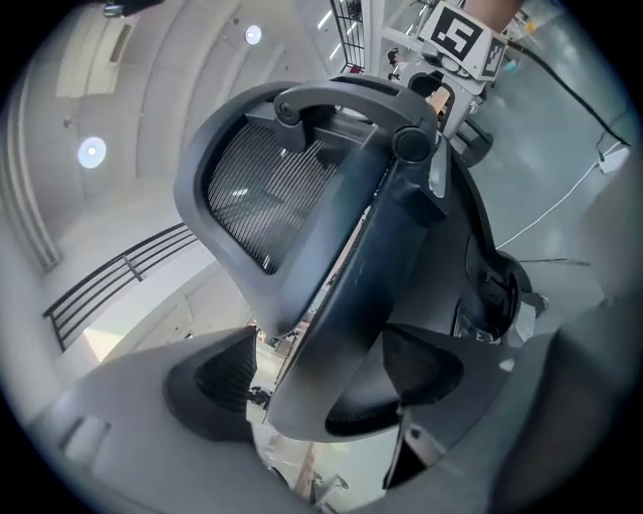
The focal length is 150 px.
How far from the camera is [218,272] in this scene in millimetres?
2634

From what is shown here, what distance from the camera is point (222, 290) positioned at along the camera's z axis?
3.069m
